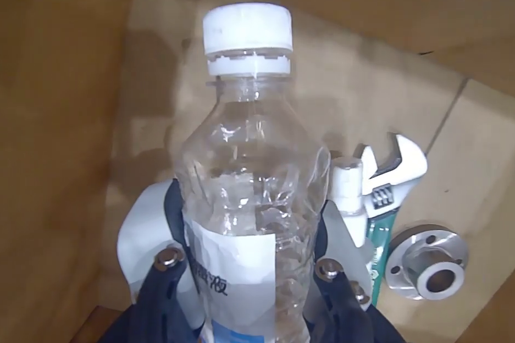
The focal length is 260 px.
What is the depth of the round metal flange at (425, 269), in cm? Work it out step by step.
Real size ≈ 5.1 cm
Endpoints: (420, 299), (433, 224)
Size in pixels = sqrt((433 - 420)^2 + (299 - 224)^2) = 76 px
Depth = focal length * real size / size in pixels = 260 * 5.1 / 76 = 17.4 cm
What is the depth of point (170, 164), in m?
0.162
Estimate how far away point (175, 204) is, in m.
0.114
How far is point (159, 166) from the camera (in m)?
0.162
